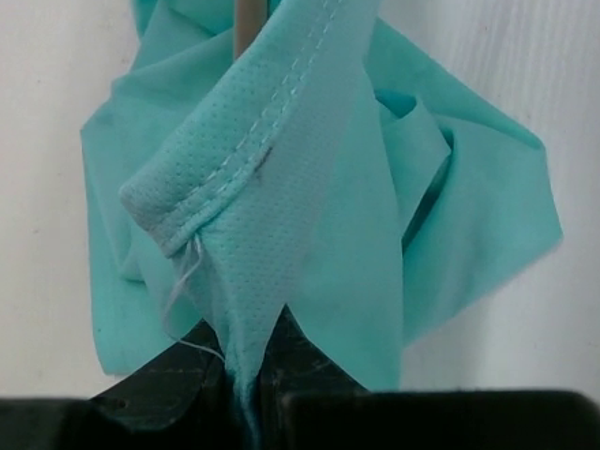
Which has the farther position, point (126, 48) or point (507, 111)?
point (126, 48)

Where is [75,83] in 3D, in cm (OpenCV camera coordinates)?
(-14.2, -8.9, 33.3)

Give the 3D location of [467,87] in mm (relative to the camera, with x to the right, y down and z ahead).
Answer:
(81, -67, 267)

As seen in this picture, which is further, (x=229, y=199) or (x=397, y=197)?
(x=397, y=197)

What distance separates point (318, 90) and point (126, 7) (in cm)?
27.2

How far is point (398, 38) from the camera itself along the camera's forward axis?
0.277 m

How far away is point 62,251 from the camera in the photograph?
32.4 cm

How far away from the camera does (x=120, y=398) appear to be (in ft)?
0.242

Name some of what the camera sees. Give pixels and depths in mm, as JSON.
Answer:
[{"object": "t-shirt", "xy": [281, 171], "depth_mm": 98}]

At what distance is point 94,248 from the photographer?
0.315 meters

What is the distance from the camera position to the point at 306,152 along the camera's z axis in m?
0.104

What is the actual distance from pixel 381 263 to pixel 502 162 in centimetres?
7.6

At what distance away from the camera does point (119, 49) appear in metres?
0.327

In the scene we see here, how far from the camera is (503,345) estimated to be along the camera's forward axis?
0.834ft

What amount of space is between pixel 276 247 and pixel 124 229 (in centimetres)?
21.1

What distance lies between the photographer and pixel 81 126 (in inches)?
12.97

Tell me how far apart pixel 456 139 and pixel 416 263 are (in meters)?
0.057
